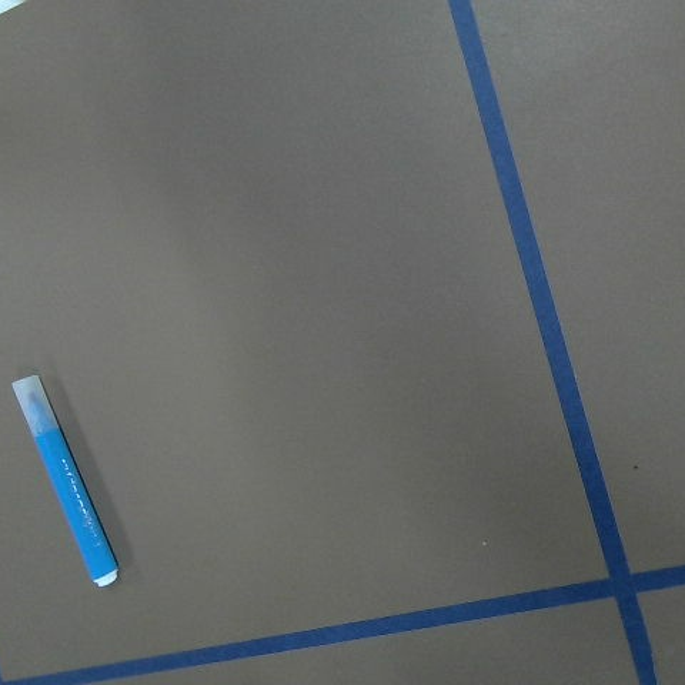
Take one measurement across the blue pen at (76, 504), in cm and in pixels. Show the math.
Actual size ≈ 13.3 cm
Endpoints: (25, 379), (109, 583)
Size in pixels = √((109 − 25)² + (583 − 379)²) = 221 px
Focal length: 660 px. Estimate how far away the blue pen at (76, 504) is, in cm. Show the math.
Depth = focal length × actual size / size in pixels = 660 × 13.3 / 221 = 39.7 cm
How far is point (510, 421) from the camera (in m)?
0.338
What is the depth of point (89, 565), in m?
0.393
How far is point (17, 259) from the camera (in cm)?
40.1
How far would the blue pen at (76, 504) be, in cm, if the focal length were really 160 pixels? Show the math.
Depth = focal length × actual size / size in pixels = 160 × 13.3 / 221 = 9.6 cm
